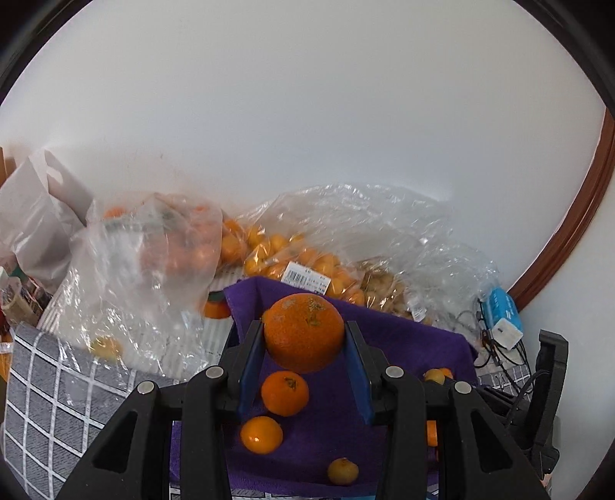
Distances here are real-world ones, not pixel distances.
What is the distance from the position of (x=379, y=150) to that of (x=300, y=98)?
126 millimetres

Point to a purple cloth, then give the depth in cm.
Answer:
(404, 346), 28.6 cm

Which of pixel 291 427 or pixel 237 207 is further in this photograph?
pixel 237 207

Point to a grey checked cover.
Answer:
(50, 392)

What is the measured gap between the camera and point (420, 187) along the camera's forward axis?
31.8 cm

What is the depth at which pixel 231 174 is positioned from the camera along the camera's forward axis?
0.992 feet

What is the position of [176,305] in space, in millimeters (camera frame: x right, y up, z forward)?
(-121, -36, 201)

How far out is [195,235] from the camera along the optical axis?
253 mm

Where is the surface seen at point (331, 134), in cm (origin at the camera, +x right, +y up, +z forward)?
(3.6, 17.0, 27.1)

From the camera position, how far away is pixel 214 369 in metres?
0.08

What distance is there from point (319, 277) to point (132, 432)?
0.852 ft

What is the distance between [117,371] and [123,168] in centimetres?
30.4

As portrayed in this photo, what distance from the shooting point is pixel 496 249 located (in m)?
0.40

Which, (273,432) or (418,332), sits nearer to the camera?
(273,432)

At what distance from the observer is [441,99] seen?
0.22 metres

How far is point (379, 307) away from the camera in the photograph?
12.03 inches

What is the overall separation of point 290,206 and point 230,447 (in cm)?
26.5

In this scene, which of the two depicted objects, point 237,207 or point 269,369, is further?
point 237,207

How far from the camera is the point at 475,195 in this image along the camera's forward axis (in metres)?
0.32
